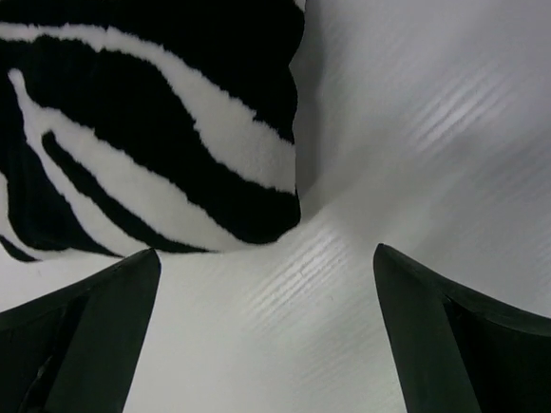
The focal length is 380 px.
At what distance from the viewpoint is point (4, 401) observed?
6.7cm

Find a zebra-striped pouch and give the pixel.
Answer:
[135,100]

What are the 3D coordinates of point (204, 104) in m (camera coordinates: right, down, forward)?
(-0.034, -0.049, 0.182)

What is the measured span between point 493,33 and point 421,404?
0.160 metres

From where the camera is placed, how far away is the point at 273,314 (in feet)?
0.796

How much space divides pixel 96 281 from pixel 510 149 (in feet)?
0.585

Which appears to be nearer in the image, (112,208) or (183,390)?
(112,208)

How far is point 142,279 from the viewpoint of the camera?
0.130 m

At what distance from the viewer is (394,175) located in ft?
0.644

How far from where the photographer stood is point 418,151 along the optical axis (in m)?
0.189

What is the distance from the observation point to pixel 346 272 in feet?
0.708

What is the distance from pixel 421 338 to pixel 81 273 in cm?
30.9

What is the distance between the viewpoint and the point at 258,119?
172mm

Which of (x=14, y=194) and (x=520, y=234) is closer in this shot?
(x=520, y=234)

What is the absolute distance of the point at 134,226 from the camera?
212 mm

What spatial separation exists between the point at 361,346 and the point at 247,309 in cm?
7.8

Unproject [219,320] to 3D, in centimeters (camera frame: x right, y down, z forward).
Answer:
(-3.9, 8.0, 26.3)
